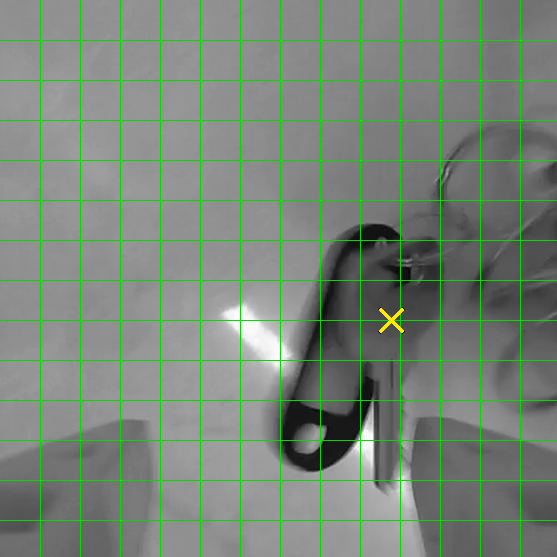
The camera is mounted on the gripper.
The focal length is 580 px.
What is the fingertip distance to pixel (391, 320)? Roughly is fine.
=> 4 centimeters
